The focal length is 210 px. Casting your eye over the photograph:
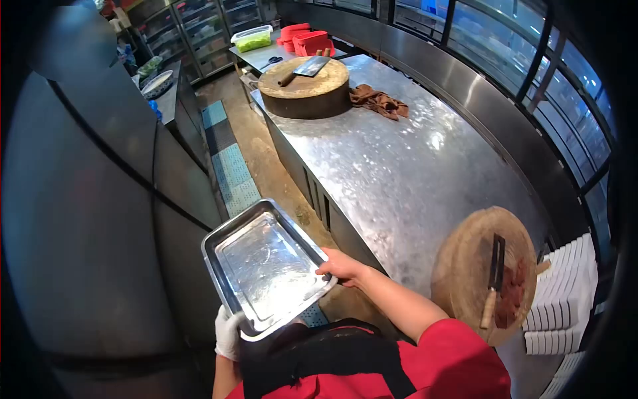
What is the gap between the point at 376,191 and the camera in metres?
0.616

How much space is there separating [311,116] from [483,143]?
31.16 inches

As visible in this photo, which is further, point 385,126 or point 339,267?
point 385,126

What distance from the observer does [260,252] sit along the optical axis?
0.531 meters

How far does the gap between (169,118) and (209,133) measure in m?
0.991

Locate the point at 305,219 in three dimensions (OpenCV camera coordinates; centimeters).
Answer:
(-4.4, 12.5, 138.7)

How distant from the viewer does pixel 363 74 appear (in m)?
0.911

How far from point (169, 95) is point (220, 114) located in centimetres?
85.5

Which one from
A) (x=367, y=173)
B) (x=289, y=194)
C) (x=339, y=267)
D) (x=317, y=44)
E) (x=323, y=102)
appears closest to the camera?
(x=339, y=267)

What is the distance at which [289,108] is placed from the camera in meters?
0.745

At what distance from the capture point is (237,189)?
5.087ft

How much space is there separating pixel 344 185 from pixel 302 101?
0.369m

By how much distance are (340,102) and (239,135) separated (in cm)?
134.5

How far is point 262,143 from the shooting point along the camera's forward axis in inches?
67.36

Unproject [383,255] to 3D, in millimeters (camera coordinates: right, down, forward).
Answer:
(196, 148, 522)

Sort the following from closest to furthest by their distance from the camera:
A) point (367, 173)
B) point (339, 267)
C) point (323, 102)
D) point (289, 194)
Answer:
point (339, 267)
point (367, 173)
point (323, 102)
point (289, 194)

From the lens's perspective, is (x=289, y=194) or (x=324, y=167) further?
(x=289, y=194)

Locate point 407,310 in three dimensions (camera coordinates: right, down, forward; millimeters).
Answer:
(181, 208, 317)

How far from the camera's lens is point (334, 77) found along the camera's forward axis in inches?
28.80

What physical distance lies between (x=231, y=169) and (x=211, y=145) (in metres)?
0.431

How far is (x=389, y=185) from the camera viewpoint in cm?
62.0

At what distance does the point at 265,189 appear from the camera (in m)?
1.515
